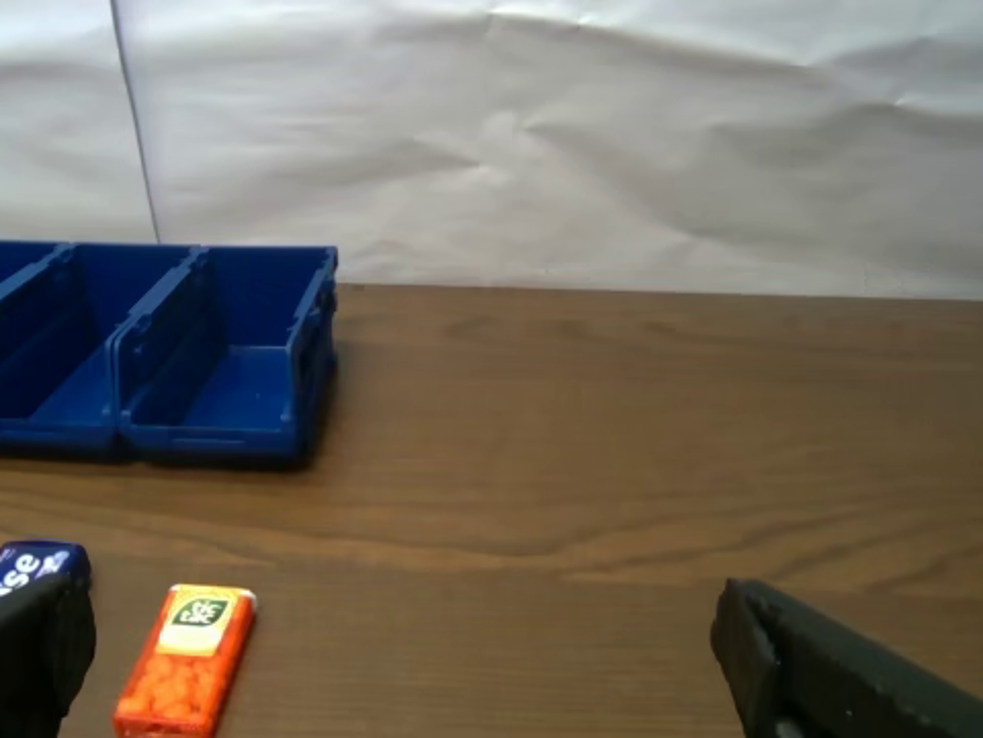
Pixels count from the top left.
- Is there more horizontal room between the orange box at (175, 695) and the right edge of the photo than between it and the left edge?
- yes
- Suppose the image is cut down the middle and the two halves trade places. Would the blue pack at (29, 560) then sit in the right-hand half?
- yes
